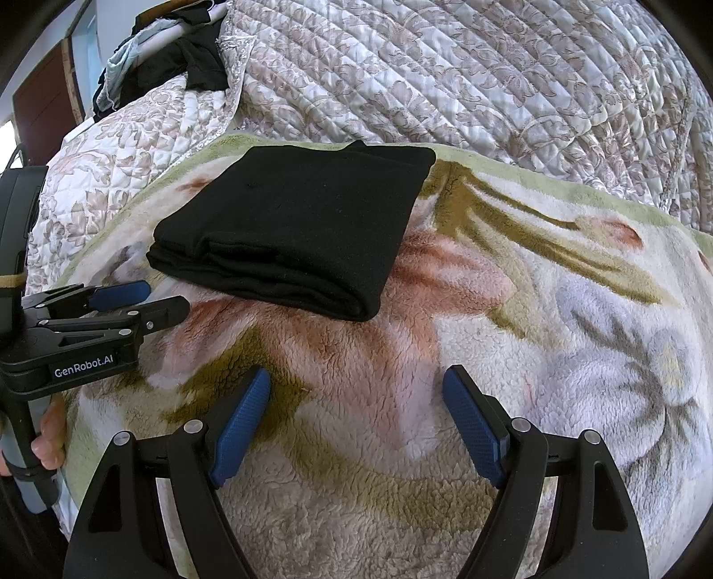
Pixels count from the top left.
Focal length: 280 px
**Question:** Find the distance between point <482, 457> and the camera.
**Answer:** It's roughly 6.6 cm from the lens.

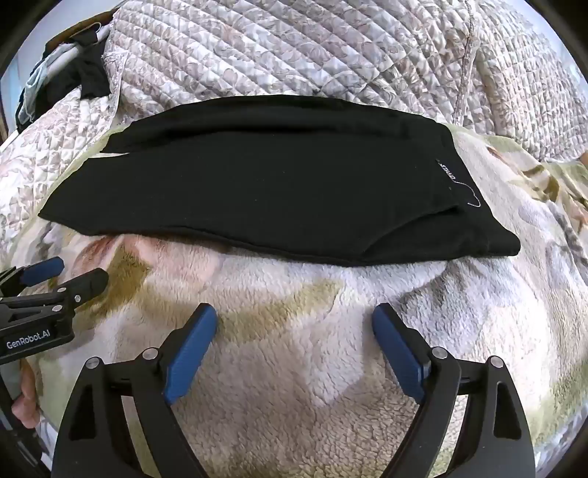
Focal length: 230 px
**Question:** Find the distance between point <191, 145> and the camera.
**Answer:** It's roughly 24.3 cm from the lens.

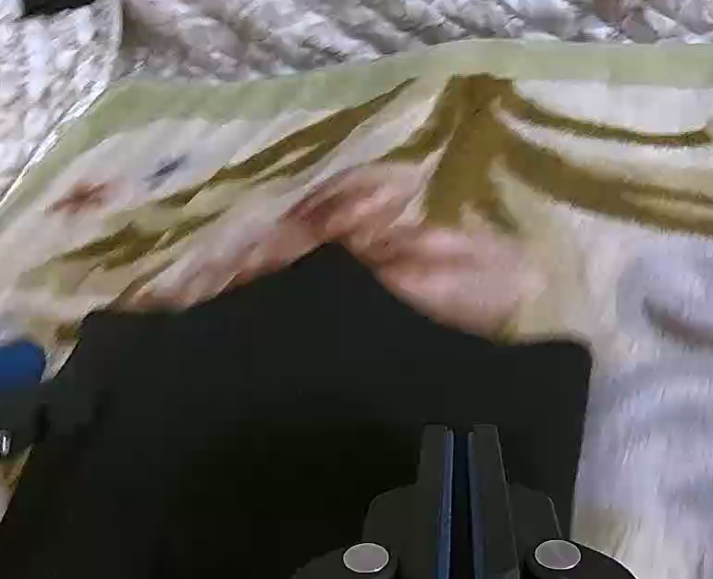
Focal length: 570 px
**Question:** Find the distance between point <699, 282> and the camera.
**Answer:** It's roughly 18.0 cm from the lens.

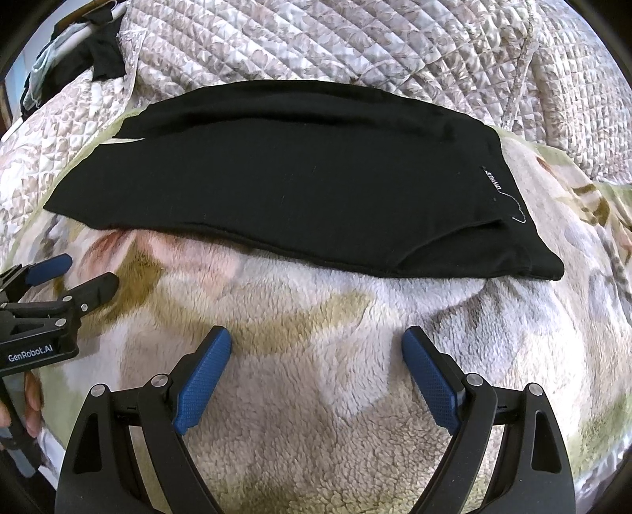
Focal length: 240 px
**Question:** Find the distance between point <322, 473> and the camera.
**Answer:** It's roughly 7.2 cm from the lens.

